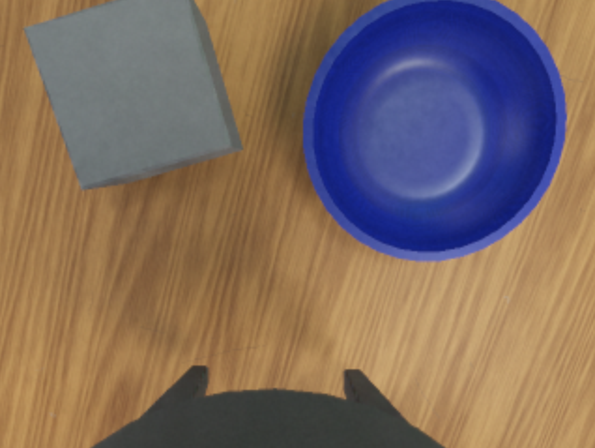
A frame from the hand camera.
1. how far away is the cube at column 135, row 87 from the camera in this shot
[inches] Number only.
5.0
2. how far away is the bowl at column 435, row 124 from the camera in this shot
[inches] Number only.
6.6
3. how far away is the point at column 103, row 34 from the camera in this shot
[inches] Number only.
5.0
